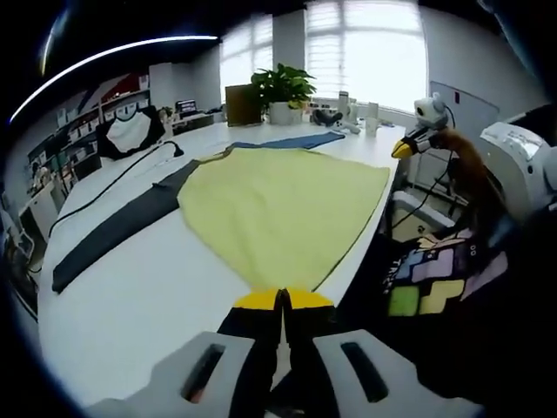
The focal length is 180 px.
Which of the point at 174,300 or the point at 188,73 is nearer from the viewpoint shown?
the point at 174,300

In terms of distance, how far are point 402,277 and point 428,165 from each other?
84.81 inches

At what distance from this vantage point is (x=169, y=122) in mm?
2350

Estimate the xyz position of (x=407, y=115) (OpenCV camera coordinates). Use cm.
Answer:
(148.8, -110.4, 164.3)

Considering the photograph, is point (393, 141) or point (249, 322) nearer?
point (249, 322)

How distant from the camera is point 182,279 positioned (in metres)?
0.154

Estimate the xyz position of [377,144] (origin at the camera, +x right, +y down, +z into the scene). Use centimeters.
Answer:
(36.7, -24.8, 63.1)

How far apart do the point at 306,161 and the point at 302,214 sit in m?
0.208

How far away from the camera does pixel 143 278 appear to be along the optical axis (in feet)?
0.482

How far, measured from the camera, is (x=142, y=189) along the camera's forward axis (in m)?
0.329

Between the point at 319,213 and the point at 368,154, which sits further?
the point at 368,154

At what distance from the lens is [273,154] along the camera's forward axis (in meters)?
0.455

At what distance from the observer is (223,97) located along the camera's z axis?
3.543 meters

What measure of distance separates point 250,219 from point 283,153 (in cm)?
27.3

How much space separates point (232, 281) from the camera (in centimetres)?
15.8

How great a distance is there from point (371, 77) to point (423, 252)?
2.466 m

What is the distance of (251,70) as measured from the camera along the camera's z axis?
9.143ft

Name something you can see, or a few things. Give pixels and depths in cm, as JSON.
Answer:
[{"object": "yellow garment", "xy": [280, 209], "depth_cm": 25.7}, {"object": "counter", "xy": [148, 287], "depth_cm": 13.8}]
